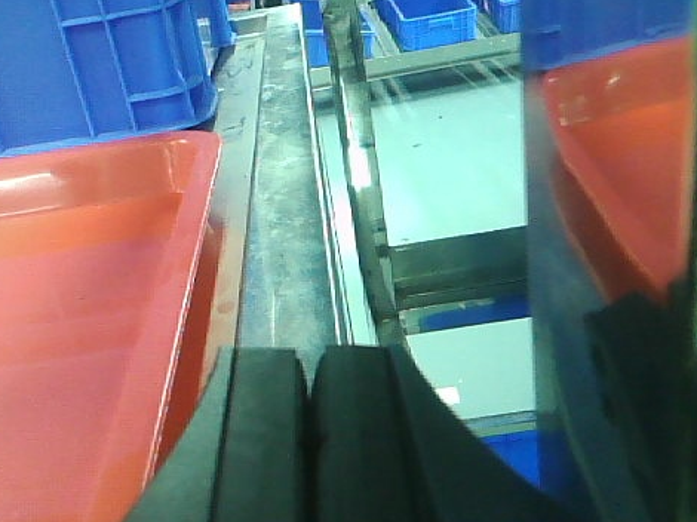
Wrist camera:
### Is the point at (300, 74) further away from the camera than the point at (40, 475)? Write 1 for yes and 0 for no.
1

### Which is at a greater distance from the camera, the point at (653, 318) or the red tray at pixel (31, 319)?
red tray at pixel (31, 319)

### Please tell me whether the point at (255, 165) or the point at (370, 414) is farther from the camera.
point at (255, 165)

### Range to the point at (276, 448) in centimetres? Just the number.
9.1

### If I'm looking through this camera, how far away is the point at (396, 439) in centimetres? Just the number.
9.3

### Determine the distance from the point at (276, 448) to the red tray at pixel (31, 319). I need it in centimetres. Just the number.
25.7

